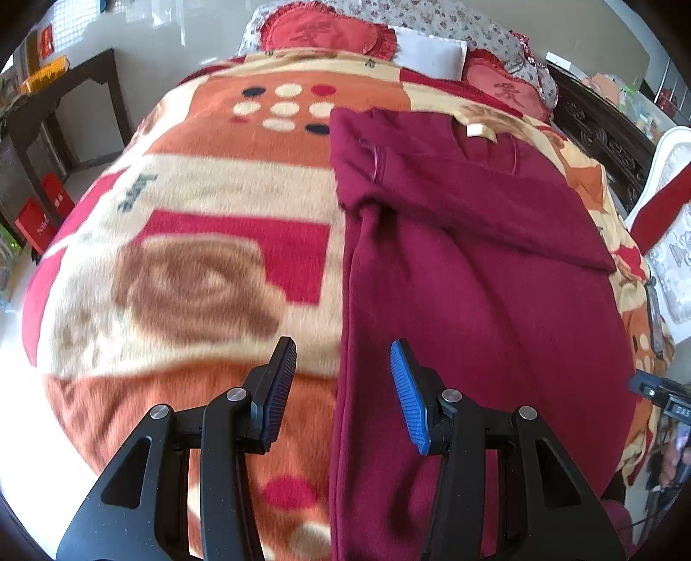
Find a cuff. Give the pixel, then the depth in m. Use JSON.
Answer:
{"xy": [373, 157], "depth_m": 0.209}

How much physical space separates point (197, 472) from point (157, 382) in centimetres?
5.9

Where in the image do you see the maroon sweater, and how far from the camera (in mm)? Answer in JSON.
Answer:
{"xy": [467, 281], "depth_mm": 184}

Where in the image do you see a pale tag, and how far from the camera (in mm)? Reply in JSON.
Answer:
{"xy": [475, 129], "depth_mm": 289}

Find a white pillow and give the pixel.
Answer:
[429, 54]

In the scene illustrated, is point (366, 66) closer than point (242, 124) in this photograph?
No

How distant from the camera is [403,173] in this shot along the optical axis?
0.196 metres

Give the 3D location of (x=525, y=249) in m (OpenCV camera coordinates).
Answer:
(0.181, -0.033, 0.214)

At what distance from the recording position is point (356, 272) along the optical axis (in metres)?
0.183

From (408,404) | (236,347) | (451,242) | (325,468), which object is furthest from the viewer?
(451,242)

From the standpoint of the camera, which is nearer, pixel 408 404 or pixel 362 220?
pixel 408 404

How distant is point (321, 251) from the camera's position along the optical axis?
204mm

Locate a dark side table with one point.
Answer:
(72, 80)

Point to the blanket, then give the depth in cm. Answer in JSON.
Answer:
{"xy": [194, 268], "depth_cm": 17.4}

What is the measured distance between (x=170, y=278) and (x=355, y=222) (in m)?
0.151

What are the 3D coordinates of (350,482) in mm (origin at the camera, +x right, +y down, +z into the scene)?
(5, 108, 114)

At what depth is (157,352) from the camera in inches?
5.43

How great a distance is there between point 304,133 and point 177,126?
0.600ft

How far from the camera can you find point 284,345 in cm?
10.5

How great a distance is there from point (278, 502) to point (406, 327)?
0.136 metres

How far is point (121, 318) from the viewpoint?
5.73 inches

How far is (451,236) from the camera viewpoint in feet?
0.688

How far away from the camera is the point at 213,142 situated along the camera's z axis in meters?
0.249
